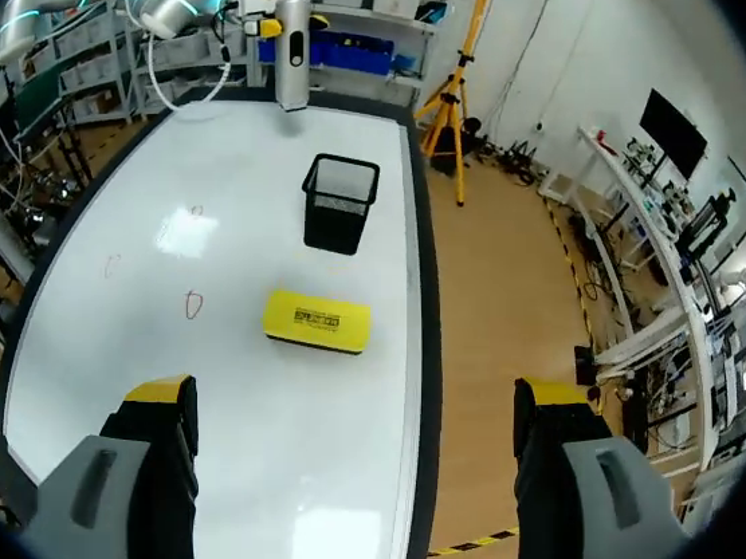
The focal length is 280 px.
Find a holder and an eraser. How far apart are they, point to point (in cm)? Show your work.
Holder: pixel (340, 203), depth ≈ 29.6 cm
Eraser: pixel (313, 322), depth ≈ 27.9 cm
Difference in the image plane ≈ 12.6 cm
Depth difference = 29.6 − 27.9 = 1.7 cm
Distance = √(difference in the image plane² + depth difference²) = √(12.6² + 1.7²) = 12.7 cm
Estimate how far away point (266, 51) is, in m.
1.399
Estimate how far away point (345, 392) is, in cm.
26.7
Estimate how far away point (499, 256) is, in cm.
152.8
